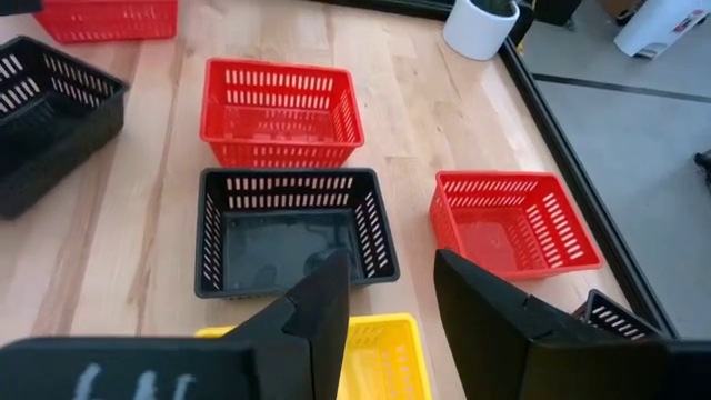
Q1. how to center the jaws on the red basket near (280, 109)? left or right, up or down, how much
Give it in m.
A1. 0.100 meters left and 0.010 meters up.

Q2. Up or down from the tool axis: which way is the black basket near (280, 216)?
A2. Down.

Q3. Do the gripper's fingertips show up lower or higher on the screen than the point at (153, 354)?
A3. Higher.

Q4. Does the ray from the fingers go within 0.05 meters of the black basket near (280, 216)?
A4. Nope.

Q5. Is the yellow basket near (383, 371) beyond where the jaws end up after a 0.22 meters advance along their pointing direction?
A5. Nope.

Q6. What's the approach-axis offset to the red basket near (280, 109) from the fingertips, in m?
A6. Roughly 0.335 meters.

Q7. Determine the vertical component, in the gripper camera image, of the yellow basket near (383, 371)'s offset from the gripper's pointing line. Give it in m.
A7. 0.171 meters down.

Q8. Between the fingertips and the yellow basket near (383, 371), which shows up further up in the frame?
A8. The fingertips.

